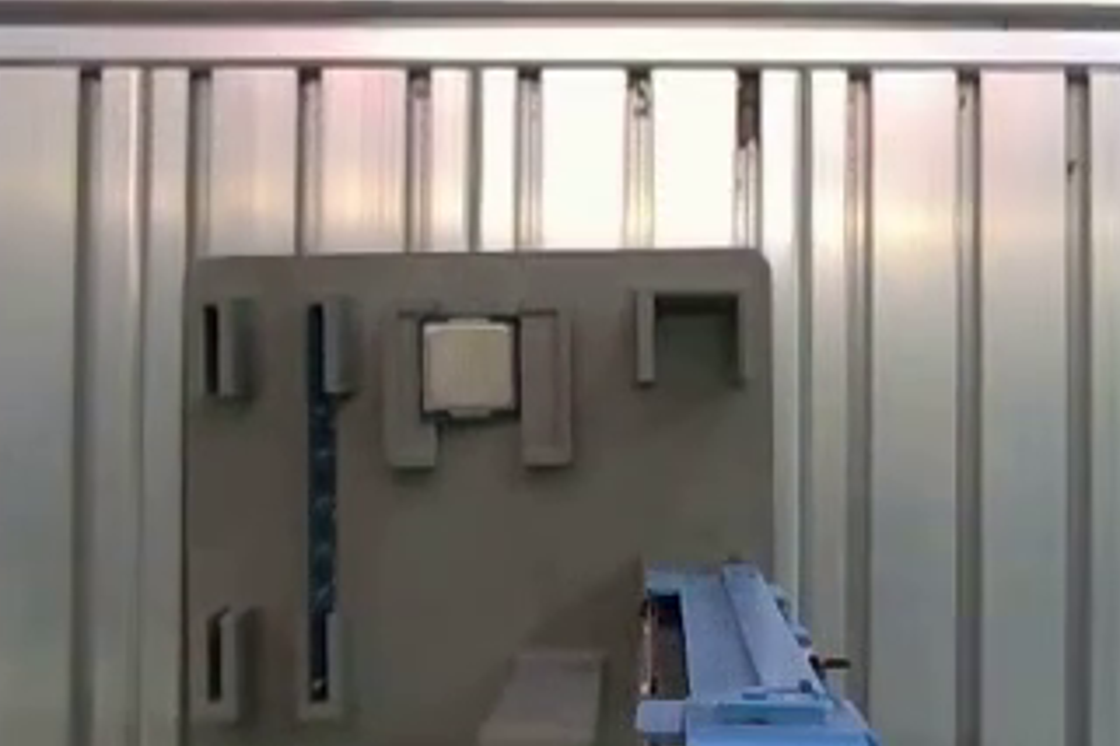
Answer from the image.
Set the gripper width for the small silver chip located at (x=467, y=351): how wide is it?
about 31mm

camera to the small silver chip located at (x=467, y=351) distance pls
about 485mm

